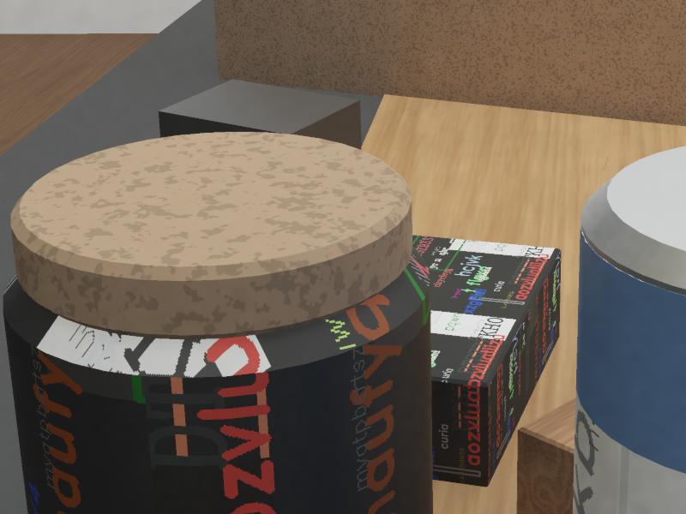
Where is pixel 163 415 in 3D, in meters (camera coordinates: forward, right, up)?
(0.307, -0.034, -0.030)

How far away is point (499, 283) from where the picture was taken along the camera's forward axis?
0.46m

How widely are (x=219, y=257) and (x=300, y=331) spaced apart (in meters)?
0.02

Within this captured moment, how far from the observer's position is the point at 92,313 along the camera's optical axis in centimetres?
30.8

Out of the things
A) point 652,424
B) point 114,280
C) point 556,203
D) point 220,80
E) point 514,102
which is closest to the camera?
point 652,424

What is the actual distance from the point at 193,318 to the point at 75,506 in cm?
5.1

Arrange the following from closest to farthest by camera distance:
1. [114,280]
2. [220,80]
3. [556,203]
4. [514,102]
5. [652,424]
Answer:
[652,424]
[114,280]
[556,203]
[514,102]
[220,80]

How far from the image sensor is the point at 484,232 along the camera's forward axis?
571 mm

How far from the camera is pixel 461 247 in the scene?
1.582 ft

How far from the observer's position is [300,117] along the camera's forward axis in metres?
0.57

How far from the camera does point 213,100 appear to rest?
588 millimetres

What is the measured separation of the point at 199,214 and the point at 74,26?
11.117 feet

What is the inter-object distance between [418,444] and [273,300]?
2.16 inches

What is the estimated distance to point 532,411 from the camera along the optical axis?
449 millimetres

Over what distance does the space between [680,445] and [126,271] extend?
109 millimetres

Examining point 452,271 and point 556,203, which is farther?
point 556,203

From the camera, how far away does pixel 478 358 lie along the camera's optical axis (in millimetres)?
414

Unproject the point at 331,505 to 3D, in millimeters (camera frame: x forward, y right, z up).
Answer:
(321, -2, -49)

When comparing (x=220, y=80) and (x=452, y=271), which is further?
(x=220, y=80)

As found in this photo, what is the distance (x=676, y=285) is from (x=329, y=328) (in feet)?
0.30

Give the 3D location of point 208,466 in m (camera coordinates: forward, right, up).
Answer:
(0.311, -0.025, -0.040)

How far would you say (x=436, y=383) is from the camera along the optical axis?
40.5cm
